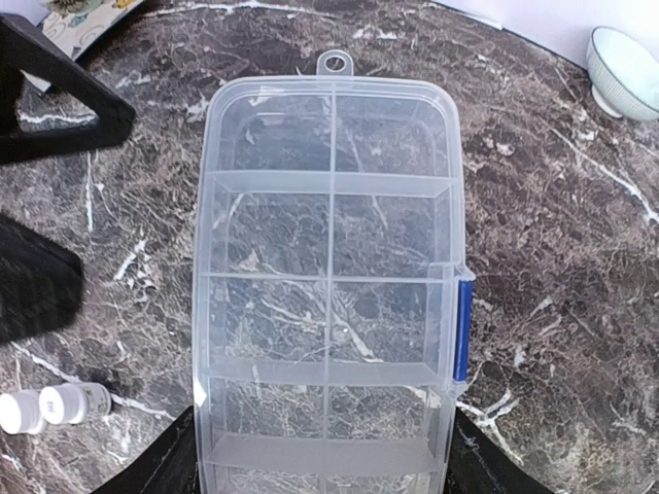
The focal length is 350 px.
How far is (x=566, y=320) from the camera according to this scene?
0.701 feet

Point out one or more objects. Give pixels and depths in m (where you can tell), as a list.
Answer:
- clear pill box [330,257]
- blue latch [463,329]: 0.078 m

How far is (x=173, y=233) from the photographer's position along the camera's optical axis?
0.824 ft

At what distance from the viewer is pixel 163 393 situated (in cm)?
21.6

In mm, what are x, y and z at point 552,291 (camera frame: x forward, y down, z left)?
(221, 33, -172)

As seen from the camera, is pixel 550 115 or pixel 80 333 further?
pixel 550 115

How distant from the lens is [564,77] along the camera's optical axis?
28.1cm

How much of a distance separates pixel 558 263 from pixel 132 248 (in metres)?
0.329

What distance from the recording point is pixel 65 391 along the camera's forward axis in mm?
176

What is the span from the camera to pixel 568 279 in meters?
0.223

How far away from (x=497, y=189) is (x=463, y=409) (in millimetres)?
163

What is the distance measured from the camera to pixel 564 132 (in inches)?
10.25

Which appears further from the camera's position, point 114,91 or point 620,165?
point 114,91

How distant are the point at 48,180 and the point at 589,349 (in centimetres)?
50.1

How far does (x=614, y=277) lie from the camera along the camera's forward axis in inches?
8.63

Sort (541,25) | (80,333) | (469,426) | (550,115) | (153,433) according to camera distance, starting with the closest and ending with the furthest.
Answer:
1. (469,426)
2. (153,433)
3. (80,333)
4. (550,115)
5. (541,25)

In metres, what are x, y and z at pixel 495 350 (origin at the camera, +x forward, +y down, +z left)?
(0.213, 0.070, -0.120)

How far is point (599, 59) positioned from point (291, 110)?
322 millimetres
